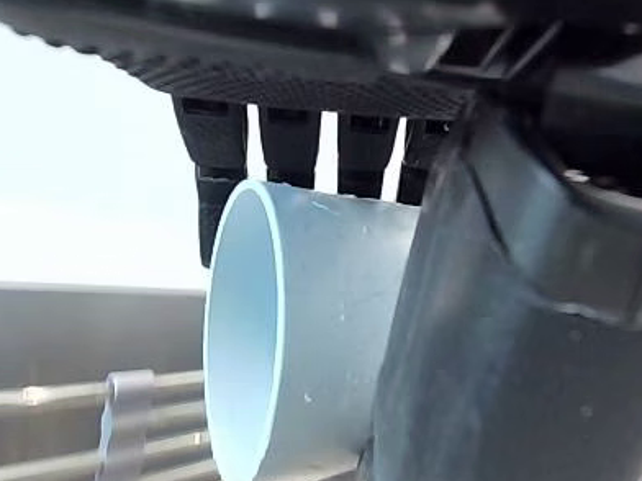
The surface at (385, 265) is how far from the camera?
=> About 10.5 centimeters.
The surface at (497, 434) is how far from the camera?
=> About 5.6 centimeters.
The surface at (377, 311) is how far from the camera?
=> About 10.1 centimeters.
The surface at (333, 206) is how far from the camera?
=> About 10.8 centimeters.
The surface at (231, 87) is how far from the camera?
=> About 8.1 centimeters.
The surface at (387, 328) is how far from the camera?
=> About 10.1 centimeters.
